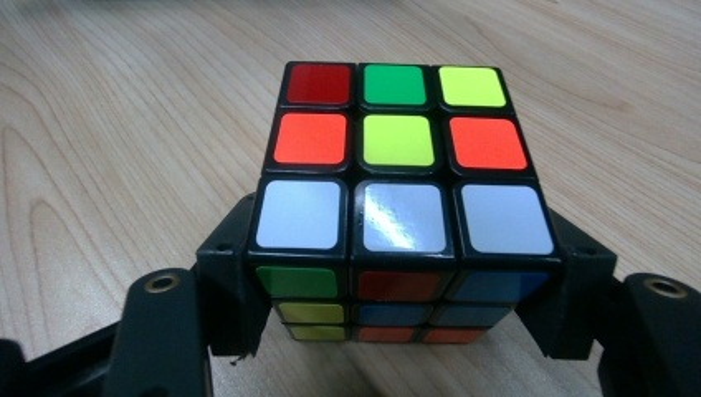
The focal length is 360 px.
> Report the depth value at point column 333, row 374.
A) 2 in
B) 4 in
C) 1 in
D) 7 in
B
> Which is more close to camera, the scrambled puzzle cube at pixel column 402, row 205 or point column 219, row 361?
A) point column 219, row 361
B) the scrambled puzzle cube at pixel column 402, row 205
B
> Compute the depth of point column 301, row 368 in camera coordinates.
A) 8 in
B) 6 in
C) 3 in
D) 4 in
D
